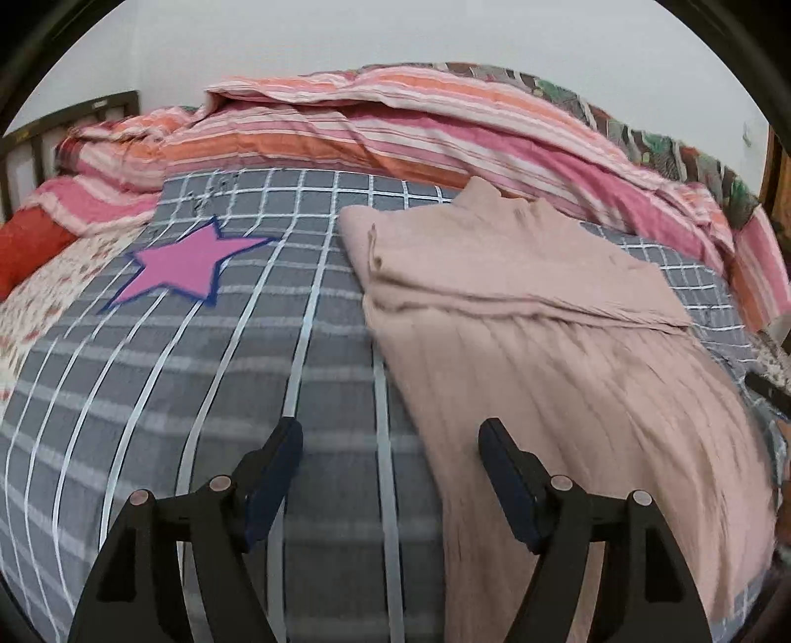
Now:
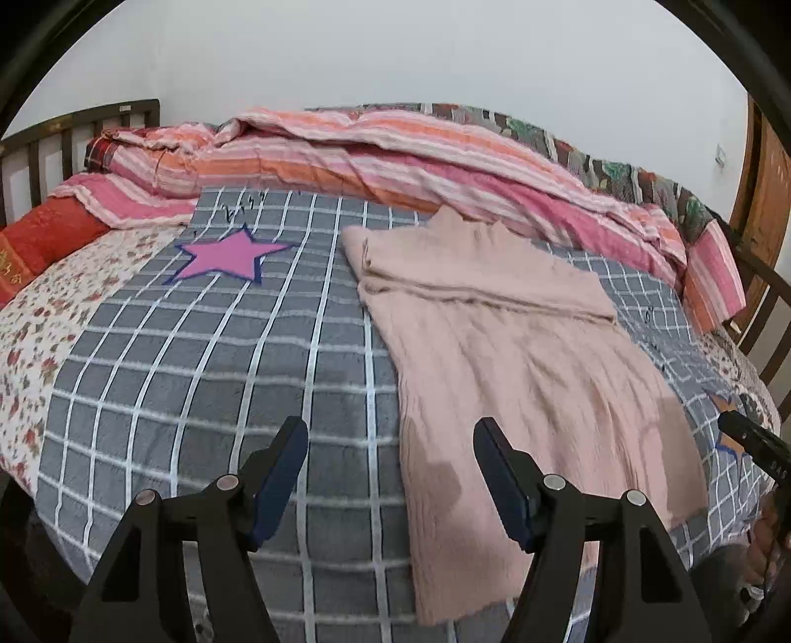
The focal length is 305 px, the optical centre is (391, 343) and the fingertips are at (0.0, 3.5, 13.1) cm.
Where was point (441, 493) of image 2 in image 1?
out of view
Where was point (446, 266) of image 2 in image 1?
[493, 261]
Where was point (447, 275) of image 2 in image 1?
[497, 279]
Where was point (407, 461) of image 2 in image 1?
out of view
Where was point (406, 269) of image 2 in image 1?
[436, 272]
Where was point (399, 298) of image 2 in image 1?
[432, 319]
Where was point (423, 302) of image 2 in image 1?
[469, 325]
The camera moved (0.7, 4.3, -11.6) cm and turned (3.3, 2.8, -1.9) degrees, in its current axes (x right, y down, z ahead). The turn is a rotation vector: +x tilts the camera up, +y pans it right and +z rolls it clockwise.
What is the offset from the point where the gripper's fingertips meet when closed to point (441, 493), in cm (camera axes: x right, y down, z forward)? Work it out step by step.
Same point in image 1: out of view, so can't triangulate
Depth by eye ≈ 15.6 cm
Right of the camera ≈ 2.8 cm
Down from the camera ≈ 8.4 cm
From the fingertips = (right, down, depth) − fingertips = (2.8, 8.4, 15.6) − (0.0, 3.5, 13.1) = (2.8, 4.9, 2.5) cm
Would closing now pinch that exact spot? no
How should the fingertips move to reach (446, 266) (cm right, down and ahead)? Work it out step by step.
Same point in image 1: (493, 261)
Lens distortion: too large to triangulate
Depth by eye ≈ 34.4 cm
Right of the camera ≈ 6.4 cm
Down from the camera ≈ -9.1 cm
From the fingertips = (right, down, depth) − fingertips = (6.4, -9.1, 34.4) − (0.0, 3.5, 13.1) = (6.4, -12.6, 21.3) cm
Would closing now pinch that exact spot? no
